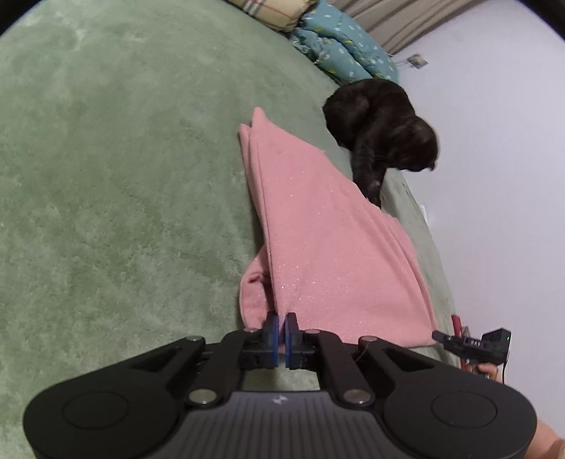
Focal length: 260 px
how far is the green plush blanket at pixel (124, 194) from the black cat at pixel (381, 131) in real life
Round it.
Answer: 53 cm.
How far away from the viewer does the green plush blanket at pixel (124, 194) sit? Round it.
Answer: 18 cm.
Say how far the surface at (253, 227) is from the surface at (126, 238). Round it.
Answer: 13 cm.
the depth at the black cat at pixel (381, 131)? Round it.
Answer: 50 cm.
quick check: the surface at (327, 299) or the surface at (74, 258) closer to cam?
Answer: The surface at (74, 258).
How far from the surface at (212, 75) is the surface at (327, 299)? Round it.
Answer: 37 cm.
